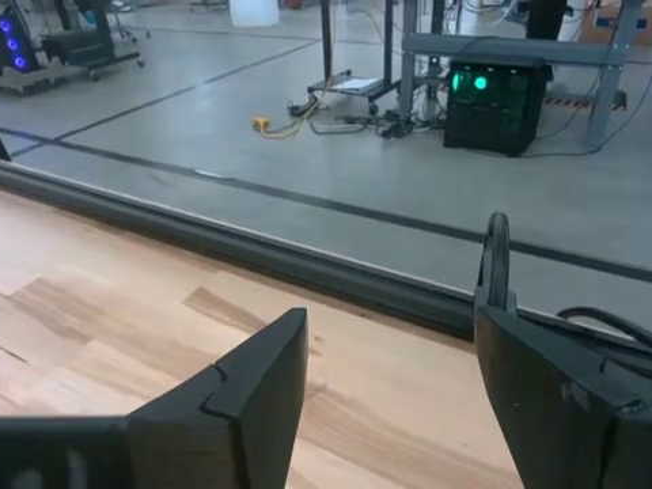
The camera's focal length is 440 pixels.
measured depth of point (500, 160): 2.4 m.
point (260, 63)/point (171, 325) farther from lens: Point (260, 63).
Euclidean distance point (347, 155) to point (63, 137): 2.0 m.
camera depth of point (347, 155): 2.6 m.
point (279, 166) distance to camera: 2.5 m.
